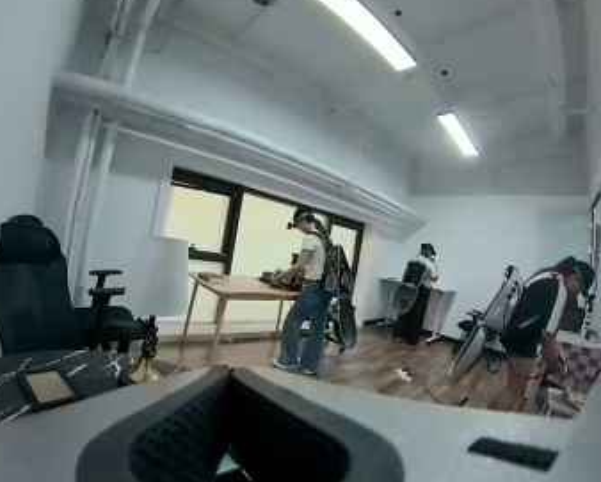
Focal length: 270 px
**Question:** Compute the depth of the point at 264,290 in camera coordinates.
**Answer:** The camera is 7.5 ft from the point at 264,290.

**Question:** Compute the depth of the point at 134,36 in camera coordinates.
**Answer:** The camera is 5.0 ft from the point at 134,36.

**Question:** Compute the depth of the point at 328,176 in camera coordinates.
**Answer:** The camera is 10.5 ft from the point at 328,176.

